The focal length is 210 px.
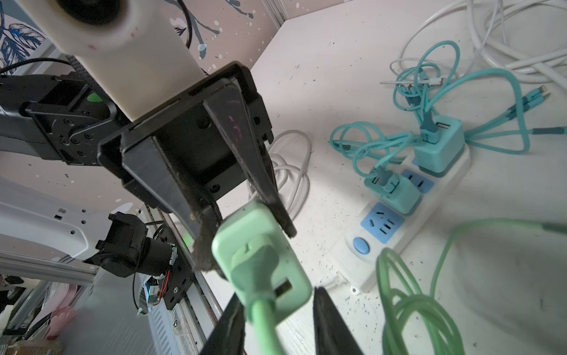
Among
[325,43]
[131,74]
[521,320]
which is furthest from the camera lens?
[325,43]

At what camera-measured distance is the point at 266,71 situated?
25.34 inches

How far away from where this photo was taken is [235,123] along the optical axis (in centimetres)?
11.2

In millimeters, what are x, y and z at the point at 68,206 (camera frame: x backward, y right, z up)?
(-322, -330, -41)

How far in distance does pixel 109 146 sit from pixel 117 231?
32.6 centimetres

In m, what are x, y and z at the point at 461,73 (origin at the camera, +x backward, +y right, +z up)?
(-0.300, 0.248, 0.136)

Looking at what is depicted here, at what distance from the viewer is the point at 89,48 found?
0.077 m

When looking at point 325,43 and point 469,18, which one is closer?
point 469,18

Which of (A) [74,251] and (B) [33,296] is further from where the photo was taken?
(B) [33,296]

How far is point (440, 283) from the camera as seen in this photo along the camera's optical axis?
0.213 metres

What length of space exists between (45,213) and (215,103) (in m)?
0.353

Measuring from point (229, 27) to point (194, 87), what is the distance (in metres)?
0.715

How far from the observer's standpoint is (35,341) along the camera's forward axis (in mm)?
538

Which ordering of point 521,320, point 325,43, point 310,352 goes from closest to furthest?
point 521,320 → point 310,352 → point 325,43

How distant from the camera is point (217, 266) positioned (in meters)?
0.086

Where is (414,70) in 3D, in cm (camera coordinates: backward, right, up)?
(-34.3, 20.9, 16.0)

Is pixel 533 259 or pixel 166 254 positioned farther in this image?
pixel 166 254

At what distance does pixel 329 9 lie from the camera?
606 mm

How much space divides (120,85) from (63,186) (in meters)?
0.675

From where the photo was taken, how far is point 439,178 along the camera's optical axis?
22.8 cm

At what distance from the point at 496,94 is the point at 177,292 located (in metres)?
0.557

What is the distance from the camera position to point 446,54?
1.073ft

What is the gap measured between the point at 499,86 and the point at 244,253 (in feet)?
1.188
